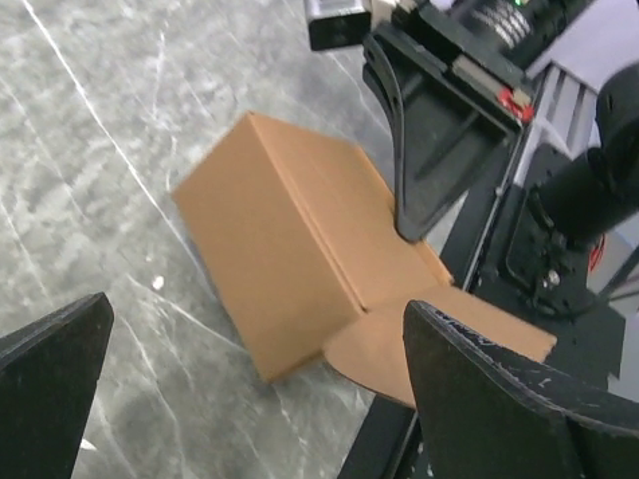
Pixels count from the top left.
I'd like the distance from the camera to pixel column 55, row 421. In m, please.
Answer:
It's roughly 0.109 meters from the lens.
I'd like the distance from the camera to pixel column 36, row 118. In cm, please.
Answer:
29.8 centimeters.
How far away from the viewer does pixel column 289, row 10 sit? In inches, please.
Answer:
Roughly 19.0 inches from the viewpoint.
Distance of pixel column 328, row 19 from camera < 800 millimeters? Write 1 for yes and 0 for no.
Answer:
1
